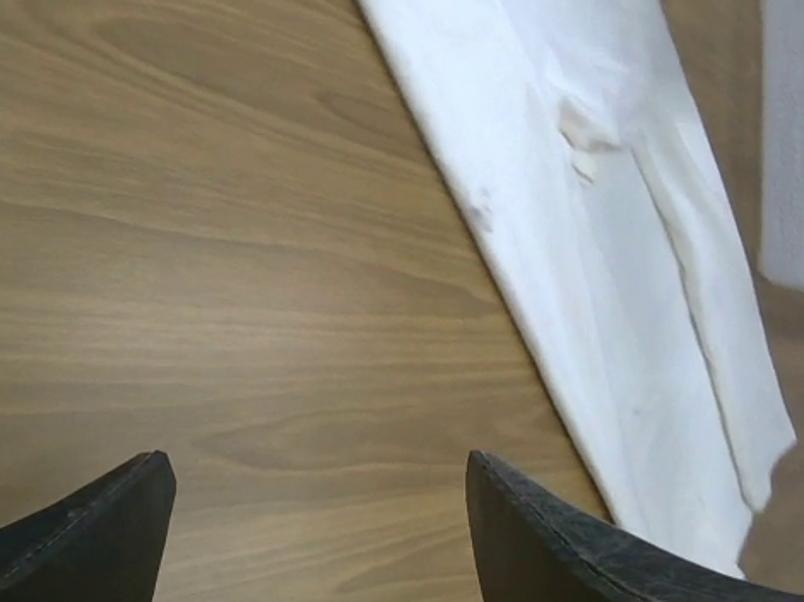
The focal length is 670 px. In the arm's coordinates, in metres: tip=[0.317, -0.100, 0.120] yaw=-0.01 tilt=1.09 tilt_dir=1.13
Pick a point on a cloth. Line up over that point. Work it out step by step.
Cloth: at (543, 82)
Spot straight below the gripper: (132, 451)
Error right in the picture ~ 0.227 m
Error up in the picture ~ 0.200 m
Picture right, in the arm's axes = (cos(yaw), sin(yaw)) = (cos(-0.01), sin(-0.01)) = (1.000, -0.010)
Picture up, in the arm's axes = (-sin(yaw), cos(yaw)) = (0.010, 1.000)
Move = error right * picture right + error up * picture up = 0.227 * (1.000, -0.010) + 0.200 * (0.010, 1.000) = (0.229, 0.198) m
Target = tip + move = (0.317, -0.100) + (0.229, 0.198) = (0.546, 0.098) m
Distance to move = sqrt(0.229**2 + 0.198**2) = 0.303 m
Lined up before the move (within 0.02 m)? 0.303 >= 0.02, so no
